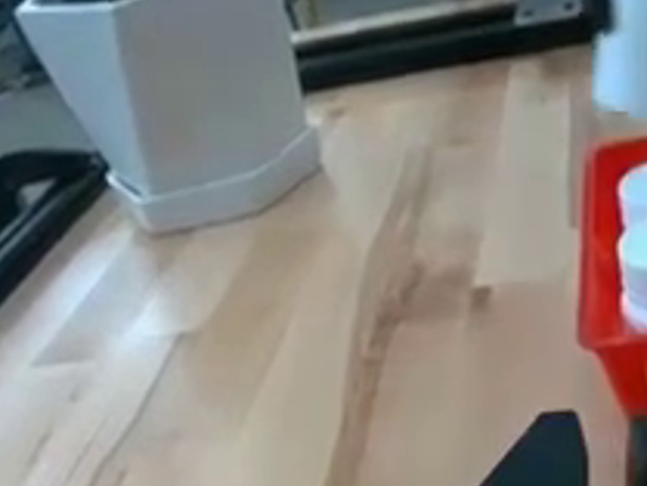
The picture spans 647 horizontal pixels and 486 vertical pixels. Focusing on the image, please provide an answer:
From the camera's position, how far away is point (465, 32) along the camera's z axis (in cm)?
64.6

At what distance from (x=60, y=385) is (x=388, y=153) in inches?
7.77

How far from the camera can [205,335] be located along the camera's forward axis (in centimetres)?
43.8

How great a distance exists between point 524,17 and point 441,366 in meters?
0.314

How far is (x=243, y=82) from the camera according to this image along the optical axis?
0.583 metres

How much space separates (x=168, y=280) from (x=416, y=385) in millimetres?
166

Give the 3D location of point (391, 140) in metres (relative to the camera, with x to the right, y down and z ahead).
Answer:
(0.038, -0.054, 0.539)

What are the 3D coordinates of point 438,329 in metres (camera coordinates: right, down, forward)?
(0.045, 0.033, 0.386)

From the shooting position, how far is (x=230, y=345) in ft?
1.395

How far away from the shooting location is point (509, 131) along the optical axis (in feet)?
1.668

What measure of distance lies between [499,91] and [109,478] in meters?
0.299

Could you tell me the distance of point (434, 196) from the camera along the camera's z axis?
476mm

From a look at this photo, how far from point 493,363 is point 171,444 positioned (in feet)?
0.400

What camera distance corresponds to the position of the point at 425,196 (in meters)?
0.479

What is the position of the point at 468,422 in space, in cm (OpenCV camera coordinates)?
(5.0, 6.1, 33.7)

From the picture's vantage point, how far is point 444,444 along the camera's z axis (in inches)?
13.08

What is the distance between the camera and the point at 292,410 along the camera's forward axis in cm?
37.5
